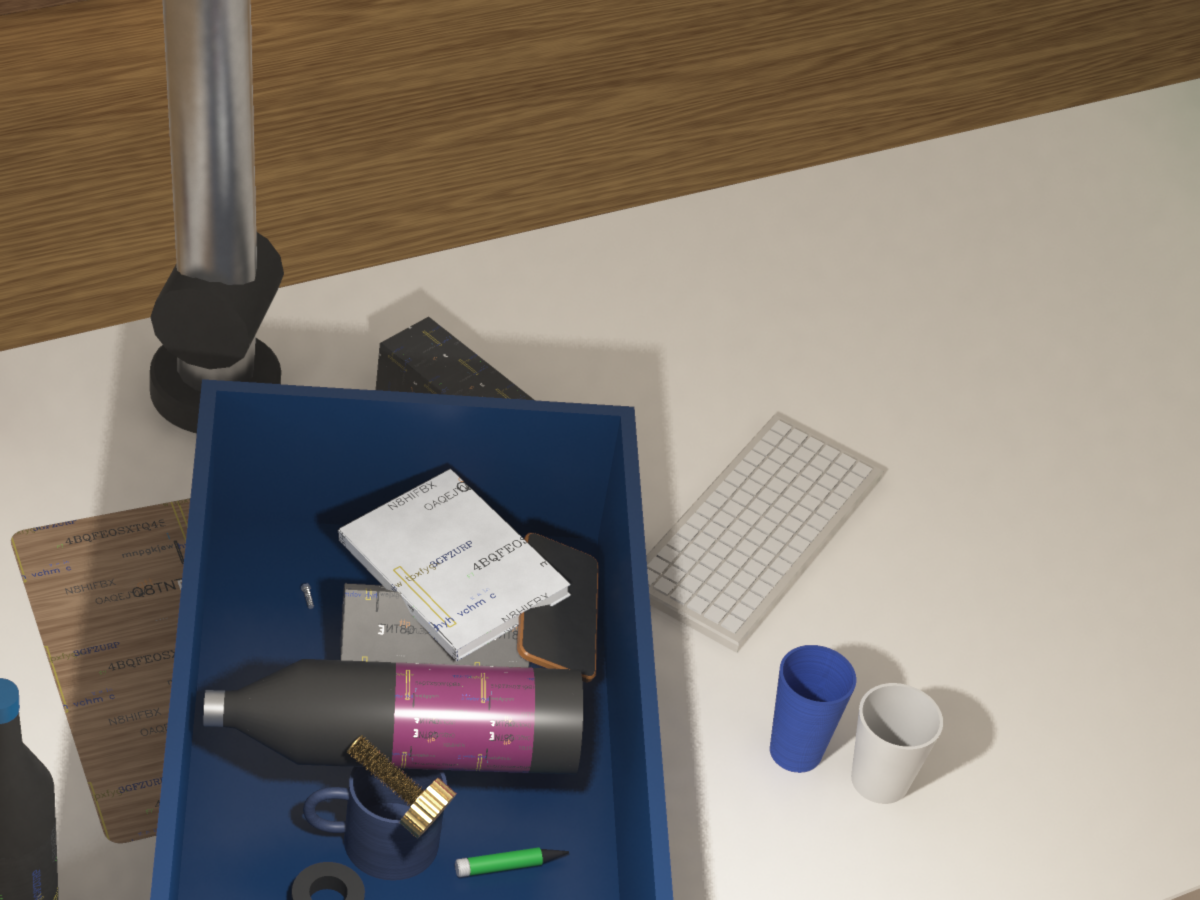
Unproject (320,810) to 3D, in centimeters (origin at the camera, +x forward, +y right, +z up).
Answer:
(217.5, -24.2, -31.2)

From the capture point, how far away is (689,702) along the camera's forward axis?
7.616ft

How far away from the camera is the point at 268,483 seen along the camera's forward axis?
7.800 ft

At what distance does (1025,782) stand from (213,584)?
0.773 metres

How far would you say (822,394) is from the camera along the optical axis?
8.693 ft

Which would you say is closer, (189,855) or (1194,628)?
(189,855)

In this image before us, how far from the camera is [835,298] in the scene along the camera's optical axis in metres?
2.765

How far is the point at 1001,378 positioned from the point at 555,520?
0.568m

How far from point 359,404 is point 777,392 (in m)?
0.526

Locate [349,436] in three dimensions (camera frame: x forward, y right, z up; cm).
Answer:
(233.9, -23.3, 1.3)

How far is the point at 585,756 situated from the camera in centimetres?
225.6

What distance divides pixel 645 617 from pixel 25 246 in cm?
186.8

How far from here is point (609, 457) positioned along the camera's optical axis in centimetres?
237.3

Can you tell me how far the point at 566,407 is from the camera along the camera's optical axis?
2.335 m

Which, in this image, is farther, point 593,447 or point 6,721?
point 593,447

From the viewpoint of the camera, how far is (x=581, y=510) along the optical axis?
7.947 ft
